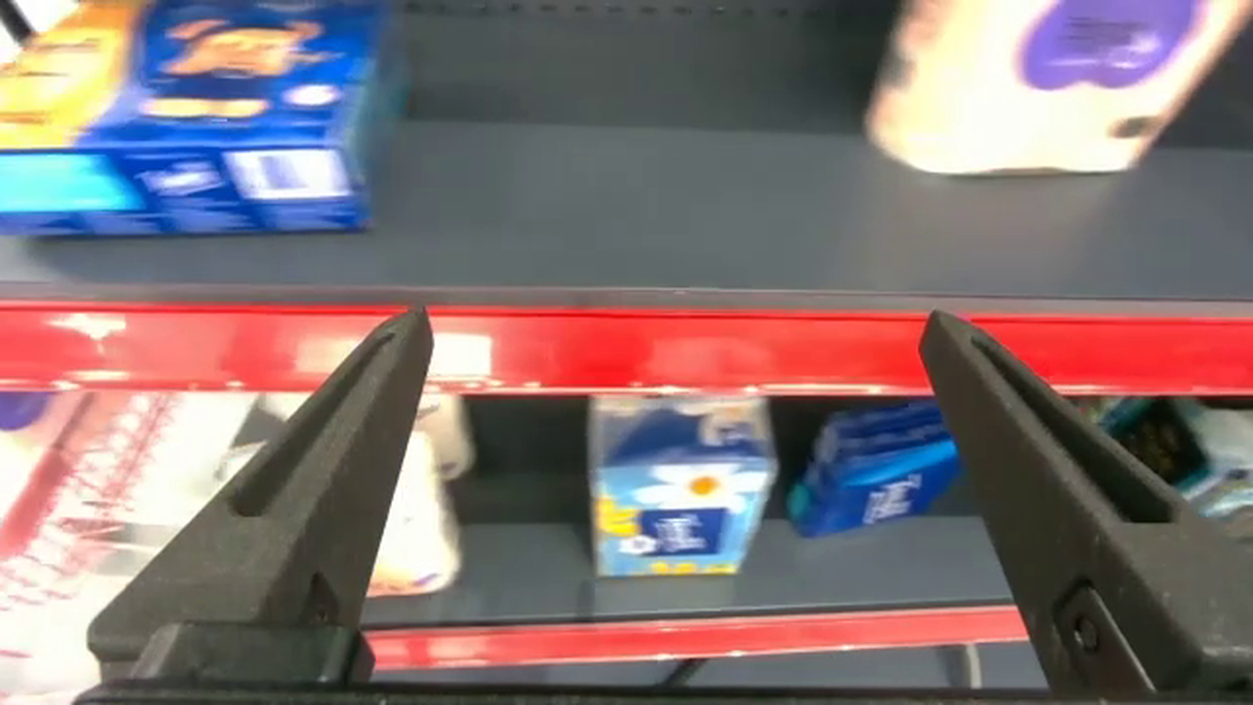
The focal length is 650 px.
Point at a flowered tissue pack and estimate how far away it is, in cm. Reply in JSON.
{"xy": [680, 447], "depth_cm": 49.4}
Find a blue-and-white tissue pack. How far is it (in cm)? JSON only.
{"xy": [881, 470], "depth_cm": 57.7}
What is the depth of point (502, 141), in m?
0.362
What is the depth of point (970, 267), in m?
0.313
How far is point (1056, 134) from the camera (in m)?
0.347
